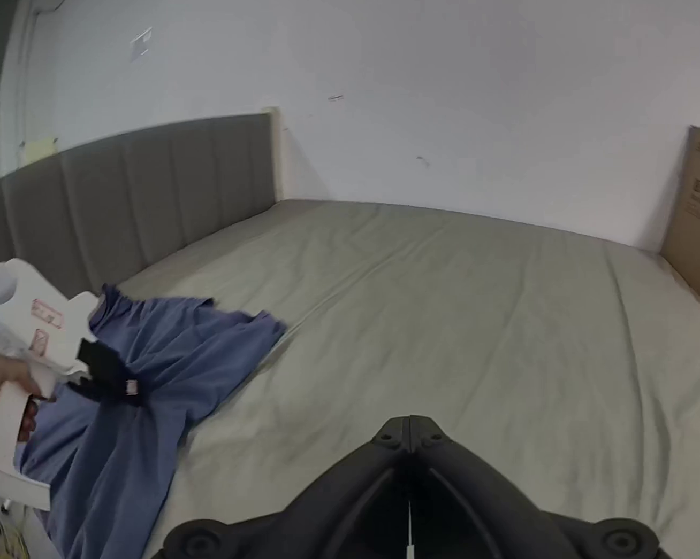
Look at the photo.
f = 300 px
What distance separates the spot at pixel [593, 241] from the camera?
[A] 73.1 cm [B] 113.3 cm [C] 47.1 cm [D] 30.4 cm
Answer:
[A] 73.1 cm
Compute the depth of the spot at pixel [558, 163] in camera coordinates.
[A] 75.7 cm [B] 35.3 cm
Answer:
[A] 75.7 cm
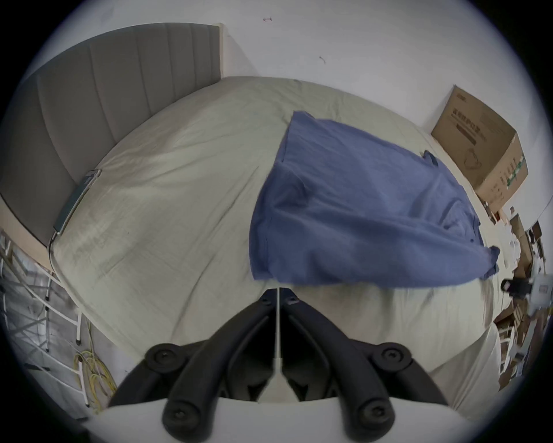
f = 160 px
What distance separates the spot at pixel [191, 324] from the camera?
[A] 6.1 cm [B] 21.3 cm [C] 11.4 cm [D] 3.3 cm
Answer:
[C] 11.4 cm
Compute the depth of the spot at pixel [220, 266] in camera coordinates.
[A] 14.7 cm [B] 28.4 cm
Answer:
[A] 14.7 cm
